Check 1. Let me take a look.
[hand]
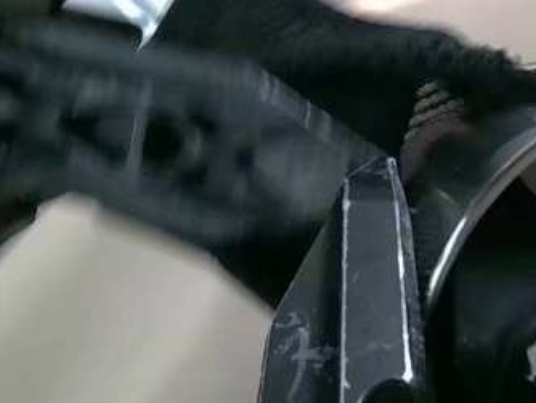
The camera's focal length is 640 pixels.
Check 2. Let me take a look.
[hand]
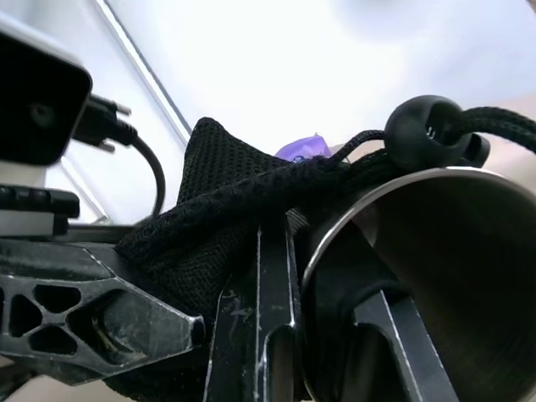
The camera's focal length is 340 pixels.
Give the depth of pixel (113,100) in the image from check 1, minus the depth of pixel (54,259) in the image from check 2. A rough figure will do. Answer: 1 inch
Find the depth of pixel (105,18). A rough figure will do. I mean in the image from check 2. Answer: Approx. 33 inches
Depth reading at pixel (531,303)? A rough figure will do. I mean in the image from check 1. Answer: Approx. 2 inches
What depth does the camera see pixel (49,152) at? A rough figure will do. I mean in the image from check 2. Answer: Approx. 4 inches
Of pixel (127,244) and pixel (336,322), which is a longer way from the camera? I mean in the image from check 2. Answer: Pixel (127,244)
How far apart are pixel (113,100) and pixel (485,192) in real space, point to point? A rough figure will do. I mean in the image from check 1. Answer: Approx. 2 inches
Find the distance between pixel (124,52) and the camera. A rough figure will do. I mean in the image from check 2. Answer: Approx. 34 inches
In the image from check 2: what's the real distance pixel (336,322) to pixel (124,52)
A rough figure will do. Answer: Approx. 39 inches
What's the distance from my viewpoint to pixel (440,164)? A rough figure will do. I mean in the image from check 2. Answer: Approx. 3 inches
